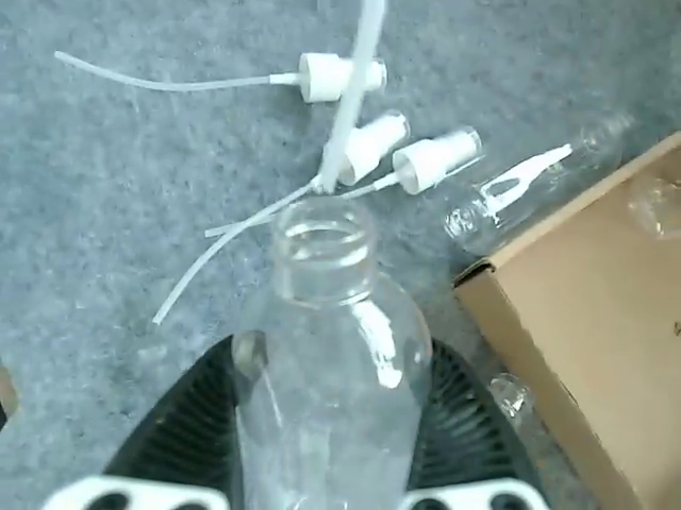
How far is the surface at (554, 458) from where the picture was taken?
Close to 21.4 centimetres.
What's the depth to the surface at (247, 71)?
It's roughly 24.4 centimetres from the lens.
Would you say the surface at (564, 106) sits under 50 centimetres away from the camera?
Yes.
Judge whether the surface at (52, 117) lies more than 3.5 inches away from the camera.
Yes.
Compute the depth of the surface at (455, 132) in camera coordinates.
Around 24.2 centimetres.
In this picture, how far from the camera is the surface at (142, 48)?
I'd say 23.8 centimetres.
